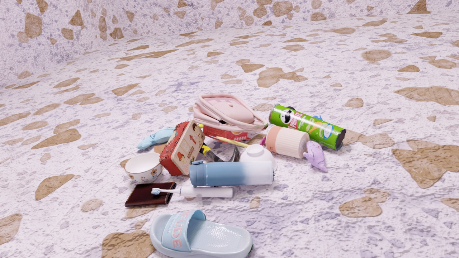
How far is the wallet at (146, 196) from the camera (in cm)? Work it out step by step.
Opposite edges: (125, 206), (176, 183)
Actual size across the line of sight ≈ 15.6 cm
Size in pixels = sqrt((176 - 125)^2 + (206 - 183)^2) = 56 px
Focal length ≈ 330 px
Distance from the camera = focal length * actual size / size in pixels = 330 * 15.6 / 56 = 91.9 cm
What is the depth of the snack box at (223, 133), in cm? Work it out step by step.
Opposite edges: (202, 130), (250, 138)
Actual size across the line of sight ≈ 16.0 cm
Size in pixels = sqrt((250 - 202)^2 + (138 - 130)^2) = 49 px
Distance from the camera = focal length * actual size / size in pixels = 330 * 16.0 / 49 = 107.8 cm
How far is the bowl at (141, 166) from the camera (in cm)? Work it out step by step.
Opposite edges: (124, 167), (163, 167)
Actual size across the line of sight ≈ 11.8 cm
Size in pixels = 163 - 124 = 39 px
Distance from the camera = focal length * actual size / size in pixels = 330 * 11.8 / 39 = 99.8 cm
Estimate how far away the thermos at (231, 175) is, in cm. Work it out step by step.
Opposite edges: (189, 174), (274, 171)
Actual size across the line of sight ≈ 22.4 cm
Size in pixels = sqrt((274 - 189)^2 + (174 - 171)^2) = 85 px
Distance from the camera = focal length * actual size / size in pixels = 330 * 22.4 / 85 = 87.0 cm
